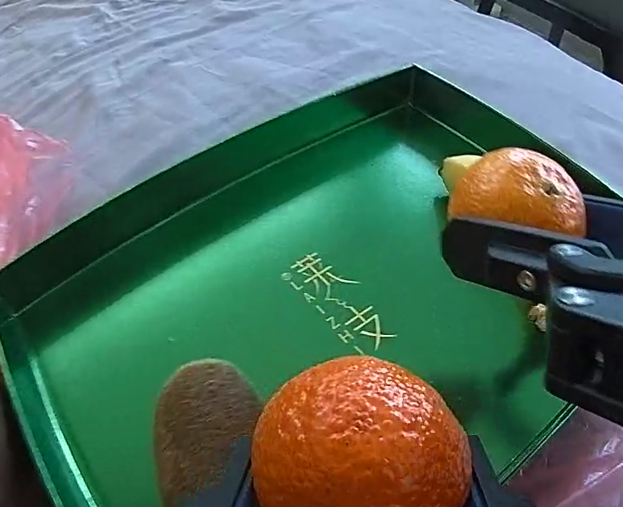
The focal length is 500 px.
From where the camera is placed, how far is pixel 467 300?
0.744ft

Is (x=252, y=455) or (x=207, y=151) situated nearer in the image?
(x=252, y=455)

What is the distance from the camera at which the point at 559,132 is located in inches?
12.31

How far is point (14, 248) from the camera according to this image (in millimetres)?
247

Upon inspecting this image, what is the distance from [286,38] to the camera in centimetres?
41.9

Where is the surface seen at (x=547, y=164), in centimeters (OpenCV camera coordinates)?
(7.5, -3.1, 14.5)

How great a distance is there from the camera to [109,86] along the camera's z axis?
0.379 meters

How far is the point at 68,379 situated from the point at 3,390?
1.39 inches

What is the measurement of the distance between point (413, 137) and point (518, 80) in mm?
132

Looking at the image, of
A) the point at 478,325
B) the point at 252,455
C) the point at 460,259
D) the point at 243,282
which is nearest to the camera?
the point at 252,455

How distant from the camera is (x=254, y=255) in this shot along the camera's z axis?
0.251 metres

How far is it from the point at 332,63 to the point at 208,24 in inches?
6.73

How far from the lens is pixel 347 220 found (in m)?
0.264

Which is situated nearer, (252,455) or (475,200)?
(252,455)

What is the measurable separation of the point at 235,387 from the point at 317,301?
71mm

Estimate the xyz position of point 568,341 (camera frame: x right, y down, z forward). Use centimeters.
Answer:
(4.2, 1.4, 7.3)

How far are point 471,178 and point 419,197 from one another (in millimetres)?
126

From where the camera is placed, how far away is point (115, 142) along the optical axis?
320mm

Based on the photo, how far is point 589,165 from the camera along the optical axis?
0.948 ft

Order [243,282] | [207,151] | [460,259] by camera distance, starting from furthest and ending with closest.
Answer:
[207,151] > [243,282] > [460,259]

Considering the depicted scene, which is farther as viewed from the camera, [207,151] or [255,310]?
[207,151]

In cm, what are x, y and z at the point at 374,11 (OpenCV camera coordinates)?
(5.9, -25.2, 46.8)

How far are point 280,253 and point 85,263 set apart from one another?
10.7 cm
